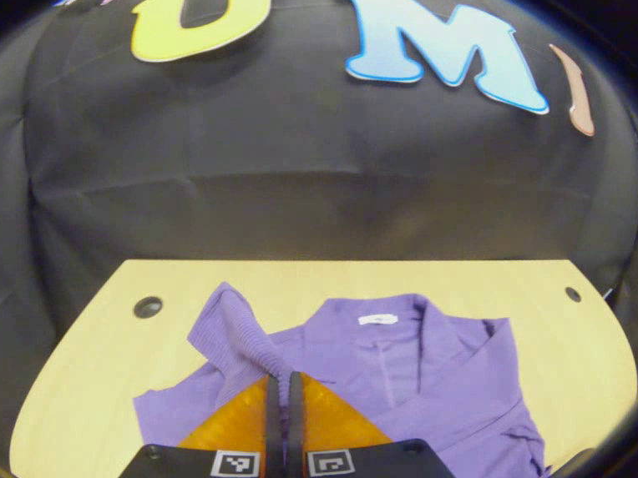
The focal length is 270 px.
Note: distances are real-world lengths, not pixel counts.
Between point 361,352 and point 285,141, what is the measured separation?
15.56 inches

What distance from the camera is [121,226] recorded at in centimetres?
52.9

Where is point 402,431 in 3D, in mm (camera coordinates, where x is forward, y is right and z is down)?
(196, 96, 219)

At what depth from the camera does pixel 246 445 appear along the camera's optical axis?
6.2cm

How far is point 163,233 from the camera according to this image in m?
0.535

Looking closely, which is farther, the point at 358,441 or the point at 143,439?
the point at 143,439

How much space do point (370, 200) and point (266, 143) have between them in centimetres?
21.8

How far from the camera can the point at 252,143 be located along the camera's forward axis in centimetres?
43.6

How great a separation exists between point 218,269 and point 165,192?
0.717 ft

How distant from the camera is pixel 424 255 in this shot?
539mm

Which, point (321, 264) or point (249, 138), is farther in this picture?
point (321, 264)

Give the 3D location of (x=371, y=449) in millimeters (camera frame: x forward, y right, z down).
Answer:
(59, 21, 75)

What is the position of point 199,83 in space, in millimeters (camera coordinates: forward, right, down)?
(372, -201, -333)

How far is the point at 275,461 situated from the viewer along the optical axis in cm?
5.5

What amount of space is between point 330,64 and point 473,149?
0.991 ft

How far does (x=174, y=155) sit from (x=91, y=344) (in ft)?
1.410

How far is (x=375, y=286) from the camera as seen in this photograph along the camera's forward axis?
1.520 ft

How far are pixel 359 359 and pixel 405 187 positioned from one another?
0.338m

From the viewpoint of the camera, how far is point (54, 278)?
58.5 cm

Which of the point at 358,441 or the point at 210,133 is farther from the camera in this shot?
the point at 210,133

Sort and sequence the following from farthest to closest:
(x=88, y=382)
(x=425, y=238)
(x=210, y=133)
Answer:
(x=425, y=238), (x=210, y=133), (x=88, y=382)

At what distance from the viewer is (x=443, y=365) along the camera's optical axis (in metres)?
0.273

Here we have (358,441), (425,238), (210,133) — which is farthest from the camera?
(425,238)
